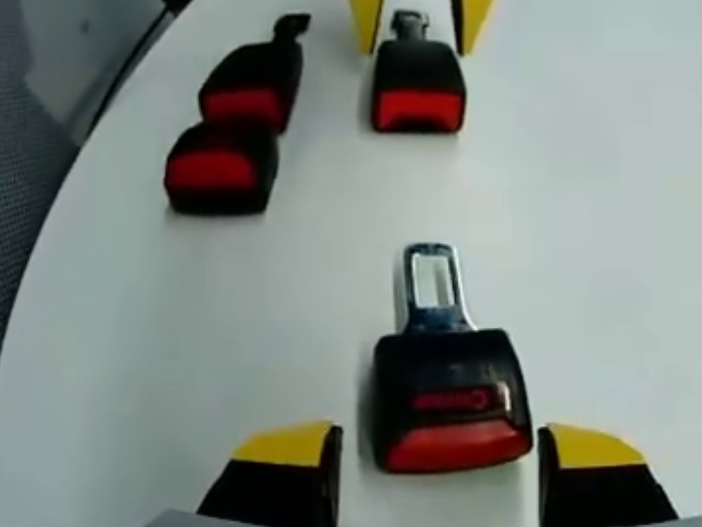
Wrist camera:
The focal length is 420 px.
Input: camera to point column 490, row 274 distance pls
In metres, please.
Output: 0.176 metres
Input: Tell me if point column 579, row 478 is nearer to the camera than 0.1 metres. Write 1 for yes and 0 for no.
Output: 1
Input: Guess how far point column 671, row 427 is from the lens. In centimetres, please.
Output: 12.9 centimetres
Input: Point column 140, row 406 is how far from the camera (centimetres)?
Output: 15.1 centimetres
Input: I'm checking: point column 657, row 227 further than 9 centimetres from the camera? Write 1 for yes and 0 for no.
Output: 1
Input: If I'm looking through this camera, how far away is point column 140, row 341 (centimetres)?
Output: 16.6 centimetres
